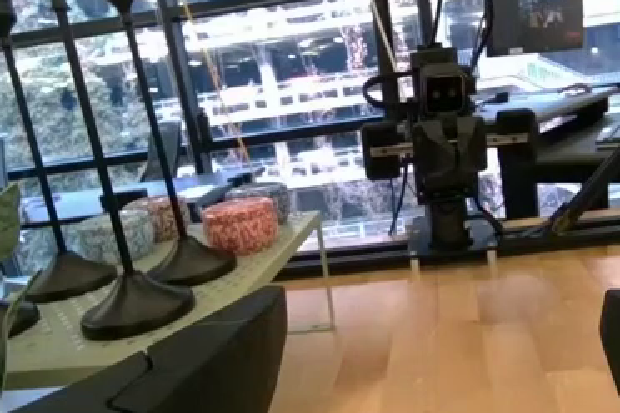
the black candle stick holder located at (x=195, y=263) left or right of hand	left
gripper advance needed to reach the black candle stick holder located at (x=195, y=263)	27.8 centimeters
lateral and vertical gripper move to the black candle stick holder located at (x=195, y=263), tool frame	left by 16.1 centimeters, down by 11.9 centimeters
